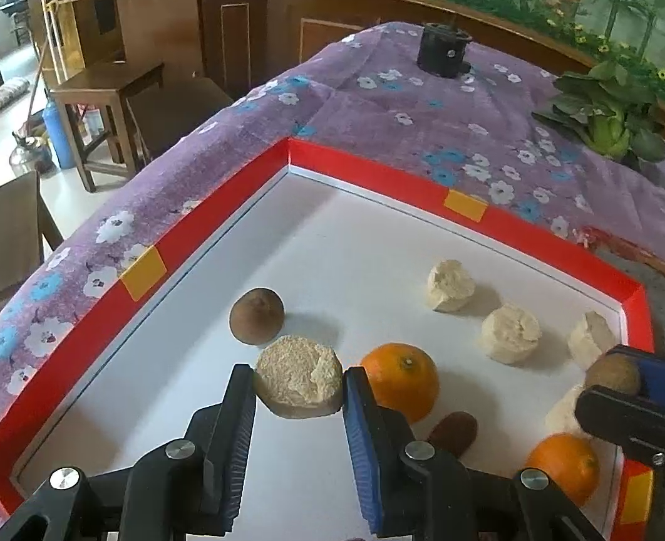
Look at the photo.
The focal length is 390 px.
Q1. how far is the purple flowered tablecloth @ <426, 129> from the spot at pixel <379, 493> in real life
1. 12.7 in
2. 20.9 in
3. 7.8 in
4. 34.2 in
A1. 1

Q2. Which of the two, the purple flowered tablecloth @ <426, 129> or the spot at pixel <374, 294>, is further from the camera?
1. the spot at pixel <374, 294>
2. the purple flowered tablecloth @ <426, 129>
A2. 2

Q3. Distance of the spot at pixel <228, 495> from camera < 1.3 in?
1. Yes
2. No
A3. 2

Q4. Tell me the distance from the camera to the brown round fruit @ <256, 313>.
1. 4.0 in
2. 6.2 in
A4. 2

